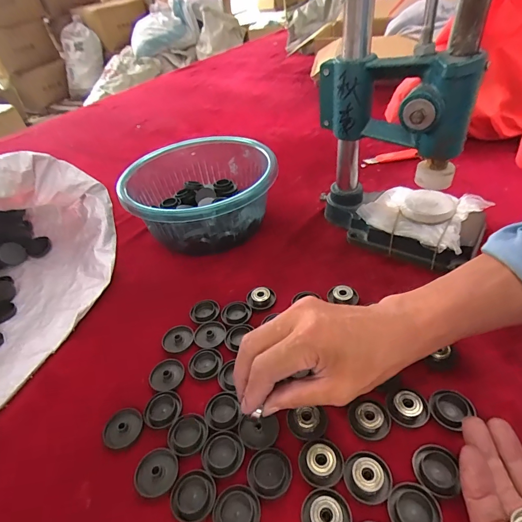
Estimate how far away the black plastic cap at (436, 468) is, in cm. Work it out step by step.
Opposite edges: (436, 445), (437, 497)
Actual size ≈ 3.8 cm
Apparent size = √((437 − 436)² + (497 − 445)²) = 52 px
Focal length ≈ 340 px
Depth = focal length × actual size / apparent size = 340 × 3.8 / 52 = 24.8 cm
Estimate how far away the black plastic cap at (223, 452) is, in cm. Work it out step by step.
Opposite edges: (223, 431), (223, 478)
Actual size ≈ 3.7 cm
Apparent size = 478 − 431 = 47 px
Depth = focal length × actual size / apparent size = 340 × 3.7 / 47 = 26.8 cm
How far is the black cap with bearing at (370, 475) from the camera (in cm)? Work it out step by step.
Opposite edges: (367, 452), (367, 505)
Actual size ≈ 3.8 cm
Apparent size = 505 − 452 = 53 px
Depth = focal length × actual size / apparent size = 340 × 3.8 / 53 = 24.4 cm
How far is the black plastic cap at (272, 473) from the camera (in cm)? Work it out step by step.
Opposite edges: (270, 448), (269, 499)
Actual size ≈ 3.9 cm
Apparent size = √((270 − 269)² + (499 − 448)²) = 51 px
Depth = focal length × actual size / apparent size = 340 × 3.9 / 51 = 26.0 cm
